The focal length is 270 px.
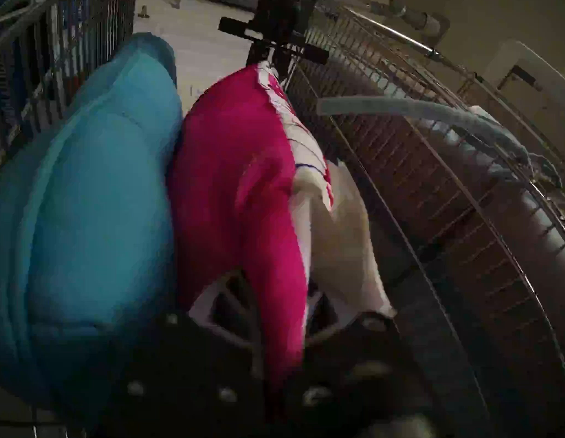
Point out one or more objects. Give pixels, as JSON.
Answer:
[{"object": "cushion", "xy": [241, 174]}]

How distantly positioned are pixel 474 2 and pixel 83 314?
9.305ft

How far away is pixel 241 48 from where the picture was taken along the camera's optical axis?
1.475 meters

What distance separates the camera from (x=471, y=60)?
1800 millimetres

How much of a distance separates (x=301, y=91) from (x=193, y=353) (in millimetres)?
578

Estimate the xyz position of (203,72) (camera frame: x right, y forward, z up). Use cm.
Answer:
(-37.1, 115.6, 68.7)

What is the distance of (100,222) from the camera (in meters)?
0.084

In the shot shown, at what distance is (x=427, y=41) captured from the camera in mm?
2111

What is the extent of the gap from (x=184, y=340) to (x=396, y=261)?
324 millimetres

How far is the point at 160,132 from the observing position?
0.179m

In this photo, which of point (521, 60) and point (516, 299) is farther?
point (521, 60)

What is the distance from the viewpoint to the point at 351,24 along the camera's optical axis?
1.295 ft

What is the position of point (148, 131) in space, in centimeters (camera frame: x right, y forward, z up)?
(-8.5, 15.6, 5.4)

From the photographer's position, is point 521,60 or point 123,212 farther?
point 521,60

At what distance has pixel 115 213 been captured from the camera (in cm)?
9.0

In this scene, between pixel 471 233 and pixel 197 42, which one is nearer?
pixel 471 233

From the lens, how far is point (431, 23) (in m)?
1.955

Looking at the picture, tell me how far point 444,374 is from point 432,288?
9.9cm
